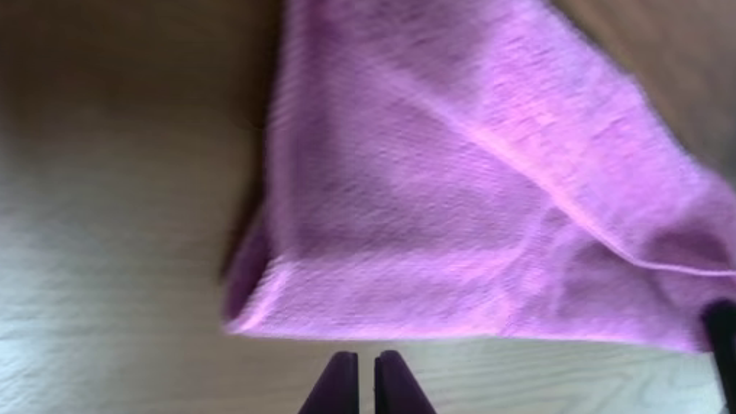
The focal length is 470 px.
* **depth order point 262,275 vs point 703,249 - farther:** Point 703,249
* **distance camera to point 126,51:** 10 cm
* **point 336,57 distance from viewpoint:** 13 cm
* **depth at point 126,311:** 12 cm
* **camera depth of point 245,397:** 16 cm
* **depth of point 590,371:** 35 cm
* **d(point 590,371, point 245,397):** 28 cm
